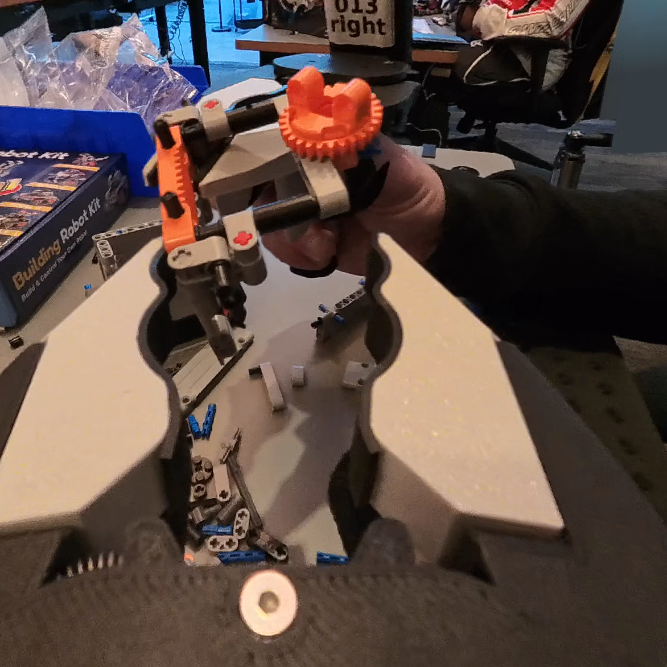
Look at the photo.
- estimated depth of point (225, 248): 0.114 m
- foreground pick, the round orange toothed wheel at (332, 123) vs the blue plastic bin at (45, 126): the round orange toothed wheel
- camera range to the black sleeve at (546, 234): 0.298 m
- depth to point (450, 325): 0.099 m
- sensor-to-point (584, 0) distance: 1.493 m
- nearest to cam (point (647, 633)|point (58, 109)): point (647, 633)
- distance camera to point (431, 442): 0.076 m
